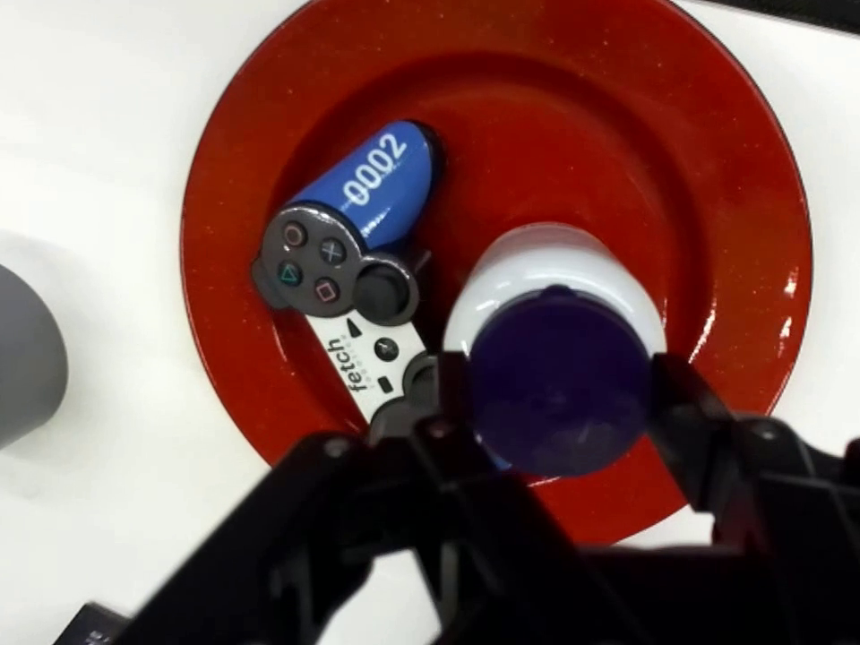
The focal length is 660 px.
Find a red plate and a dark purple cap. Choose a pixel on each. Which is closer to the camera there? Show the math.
Red plate: pixel (597, 113), depth ~ 26.2 cm
Dark purple cap: pixel (557, 356), depth ~ 15.9 cm
Depths: 15.9 < 26.2
Closer: dark purple cap
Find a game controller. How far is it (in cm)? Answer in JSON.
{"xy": [334, 274], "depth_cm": 25.6}
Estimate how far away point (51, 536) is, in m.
0.383
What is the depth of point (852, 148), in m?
0.257
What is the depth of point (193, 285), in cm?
29.2
